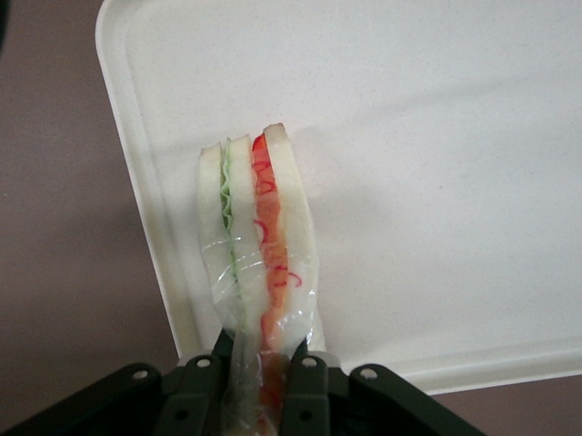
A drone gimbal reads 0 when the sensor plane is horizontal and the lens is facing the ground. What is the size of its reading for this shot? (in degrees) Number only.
11
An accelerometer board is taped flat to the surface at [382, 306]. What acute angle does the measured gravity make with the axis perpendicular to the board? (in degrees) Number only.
1
